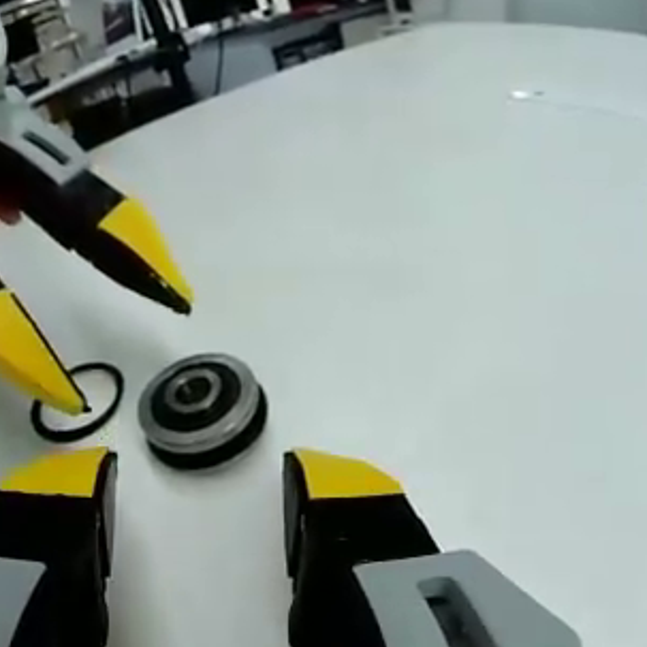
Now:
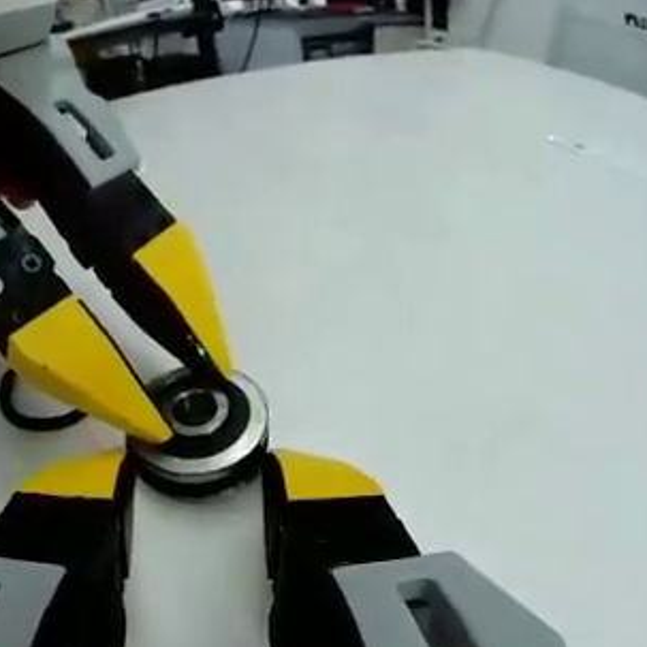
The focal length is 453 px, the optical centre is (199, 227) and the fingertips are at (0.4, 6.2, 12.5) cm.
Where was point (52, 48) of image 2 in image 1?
[9, 97]
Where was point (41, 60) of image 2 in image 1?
[4, 107]
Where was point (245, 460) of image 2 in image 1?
[244, 432]
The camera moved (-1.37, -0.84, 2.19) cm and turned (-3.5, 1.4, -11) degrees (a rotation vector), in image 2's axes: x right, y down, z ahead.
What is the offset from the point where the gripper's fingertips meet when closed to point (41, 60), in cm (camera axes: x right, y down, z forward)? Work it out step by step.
Match in image 1: (4, 107)
Lens distortion: too large to triangulate
Depth by eye ≈ 13.8 cm
Right of the camera ≈ -5.3 cm
Down from the camera ≈ -5.6 cm
From the fingertips = (right, down, depth) − fingertips = (-5.3, -5.6, 13.8) − (0.4, 6.2, 12.5) = (-5.7, -11.8, 1.3) cm
If I closed now, would that point be between the fingertips? no
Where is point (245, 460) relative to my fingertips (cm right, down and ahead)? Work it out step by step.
Match in image 1: (244, 432)
Lens distortion: too large to triangulate
Depth by eye ≈ 11.1 cm
Right of the camera ≈ 1.3 cm
Down from the camera ≈ 6.3 cm
From the fingertips = (right, down, depth) − fingertips = (1.3, 6.3, 11.1) − (0.4, 6.2, 12.5) = (0.9, 0.1, -1.4) cm
If I closed now, would that point be between the fingertips? yes
